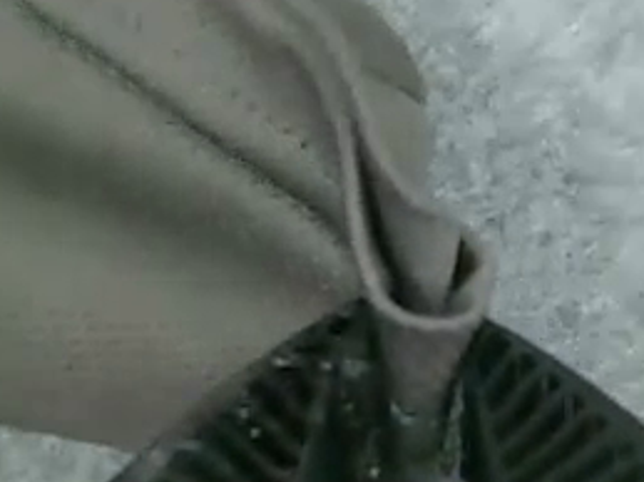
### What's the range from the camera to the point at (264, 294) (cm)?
The camera is 13.8cm from the point at (264, 294).

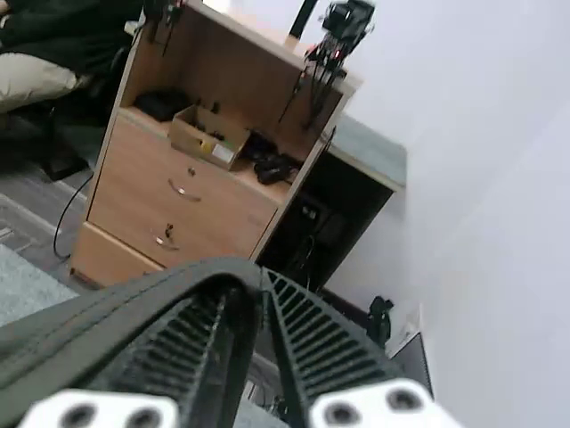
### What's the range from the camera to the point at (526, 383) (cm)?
The camera is 83.0cm from the point at (526, 383).

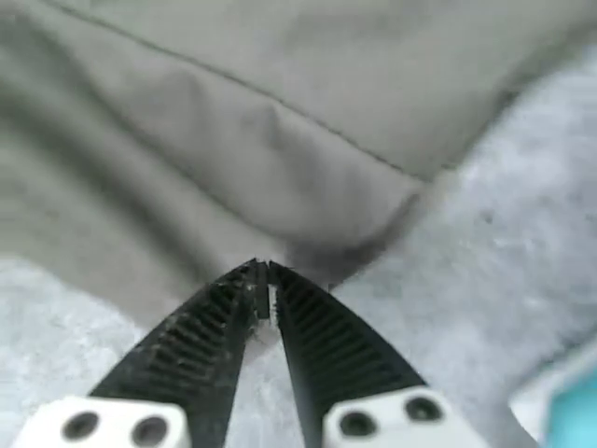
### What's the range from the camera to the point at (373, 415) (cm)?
The camera is 7.5cm from the point at (373, 415).

